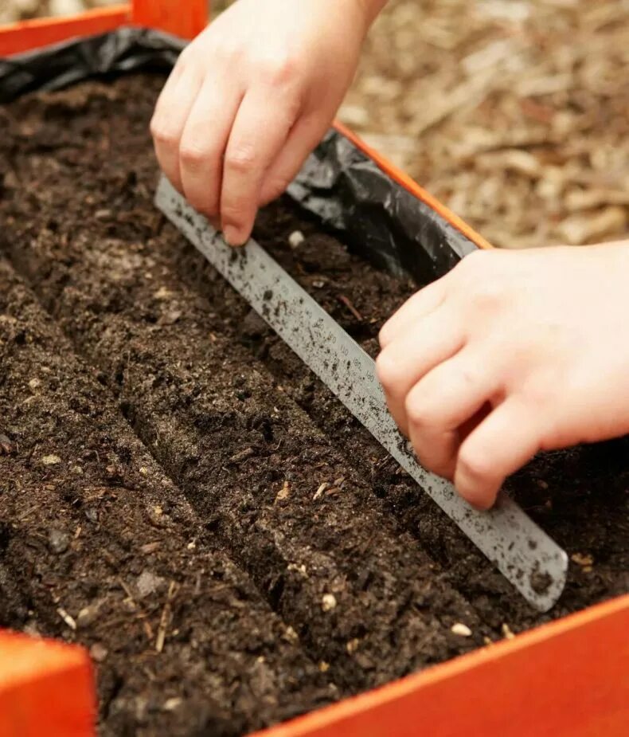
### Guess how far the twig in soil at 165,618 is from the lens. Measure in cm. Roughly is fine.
59 centimeters

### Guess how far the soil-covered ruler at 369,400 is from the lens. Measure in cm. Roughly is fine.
68 centimeters

